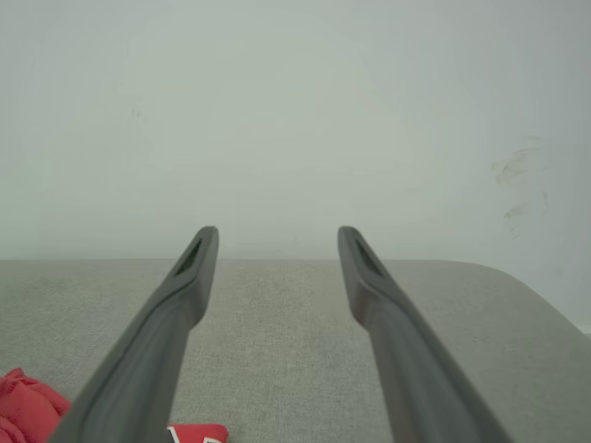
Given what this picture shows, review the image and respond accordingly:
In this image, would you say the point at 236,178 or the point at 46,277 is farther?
the point at 236,178

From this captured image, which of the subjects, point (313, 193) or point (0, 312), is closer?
point (0, 312)

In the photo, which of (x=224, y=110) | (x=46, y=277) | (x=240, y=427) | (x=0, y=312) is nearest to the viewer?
(x=240, y=427)

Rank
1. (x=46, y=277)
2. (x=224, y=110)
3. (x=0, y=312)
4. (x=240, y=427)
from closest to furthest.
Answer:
(x=240, y=427) < (x=0, y=312) < (x=46, y=277) < (x=224, y=110)

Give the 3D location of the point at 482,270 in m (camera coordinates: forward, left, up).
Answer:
(0.480, -0.287, -0.075)

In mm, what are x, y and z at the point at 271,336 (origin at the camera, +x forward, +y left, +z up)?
(322, 26, -123)

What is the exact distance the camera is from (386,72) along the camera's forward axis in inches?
21.14

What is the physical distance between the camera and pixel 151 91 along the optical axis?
0.571m

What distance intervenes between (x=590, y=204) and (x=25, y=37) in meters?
1.171

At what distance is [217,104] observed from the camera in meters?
0.573

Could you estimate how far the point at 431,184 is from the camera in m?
0.606

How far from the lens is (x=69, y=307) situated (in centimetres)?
37.6

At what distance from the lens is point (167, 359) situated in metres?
0.066

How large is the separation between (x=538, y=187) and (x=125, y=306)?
0.740 metres

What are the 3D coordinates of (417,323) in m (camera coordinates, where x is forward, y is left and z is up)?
(0.073, -0.029, -0.024)

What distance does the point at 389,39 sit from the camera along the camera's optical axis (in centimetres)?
51.8

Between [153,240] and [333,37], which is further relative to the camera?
[153,240]

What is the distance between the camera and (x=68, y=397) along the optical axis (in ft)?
0.827

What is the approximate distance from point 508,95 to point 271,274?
51.5 cm

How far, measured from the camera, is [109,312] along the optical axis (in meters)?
0.364

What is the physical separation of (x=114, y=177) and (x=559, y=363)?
78.2 centimetres

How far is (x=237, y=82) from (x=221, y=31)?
9.0 centimetres

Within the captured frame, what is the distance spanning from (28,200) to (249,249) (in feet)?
1.836
